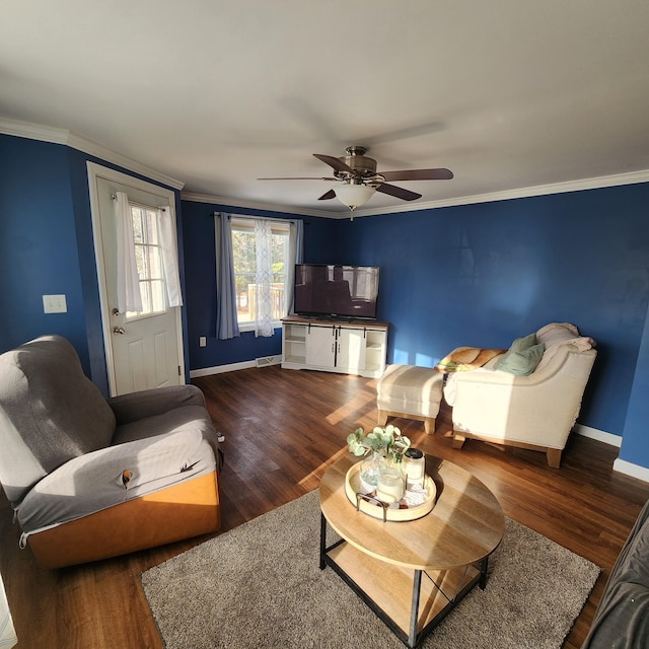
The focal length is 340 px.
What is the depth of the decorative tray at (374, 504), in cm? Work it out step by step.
Endpoints: (344, 486), (435, 503)
Real size ≈ 40.2 cm
Size in the image = sqrt((435 - 344)^2 + (503 - 486)^2) = 93 px
Distance from the camera = focal length * real size / size in the image = 340 * 40.2 / 93 = 147.0 cm
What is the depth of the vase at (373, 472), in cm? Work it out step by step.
Endpoints: (378, 452), (363, 492)
Real size ≈ 20.3 cm
Size in the image = sqrt((378 - 363)^2 + (492 - 452)^2) = 43 px
Distance from the camera = focal length * real size / size in the image = 340 * 20.3 / 43 = 160.5 cm
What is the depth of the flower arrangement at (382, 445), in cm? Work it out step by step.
Endpoints: (347, 437), (410, 445)
Real size ≈ 29.3 cm
Size in the image = sqrt((410 - 347)^2 + (445 - 437)^2) = 64 px
Distance from the camera = focal length * real size / size in the image = 340 * 29.3 / 64 = 155.7 cm
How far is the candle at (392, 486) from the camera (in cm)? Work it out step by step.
Endpoints: (389, 467), (389, 505)
Real size ≈ 16.4 cm
Size in the image = 505 - 467 = 38 px
Distance from the camera = focal length * real size / size in the image = 340 * 16.4 / 38 = 146.7 cm
